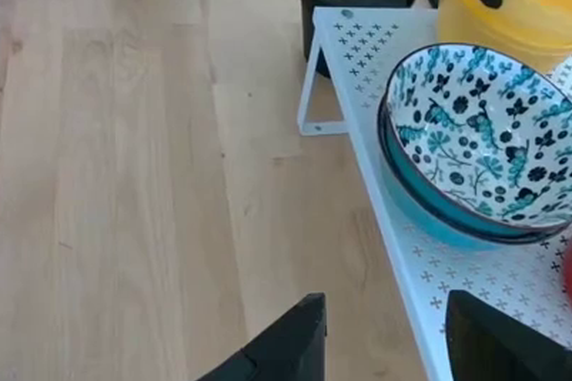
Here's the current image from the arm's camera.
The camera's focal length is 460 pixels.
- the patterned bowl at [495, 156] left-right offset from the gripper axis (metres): right 0.088
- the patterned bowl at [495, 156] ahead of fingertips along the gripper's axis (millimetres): 190
